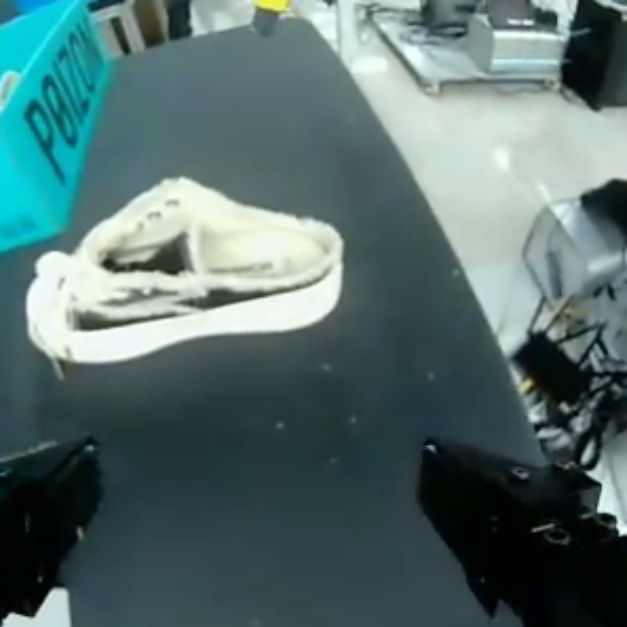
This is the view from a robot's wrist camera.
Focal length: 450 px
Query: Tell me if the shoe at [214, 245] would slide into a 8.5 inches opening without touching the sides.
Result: yes
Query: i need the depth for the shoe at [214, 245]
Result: 35.4 centimeters
